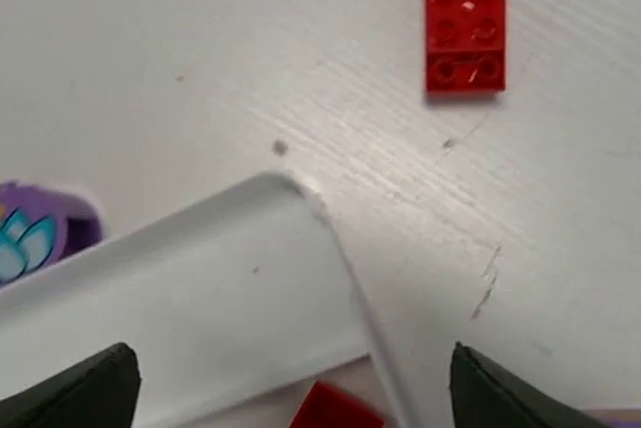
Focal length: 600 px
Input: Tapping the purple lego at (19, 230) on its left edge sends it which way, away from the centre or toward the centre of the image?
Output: Toward the centre
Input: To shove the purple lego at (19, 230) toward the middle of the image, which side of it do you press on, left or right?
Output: Left
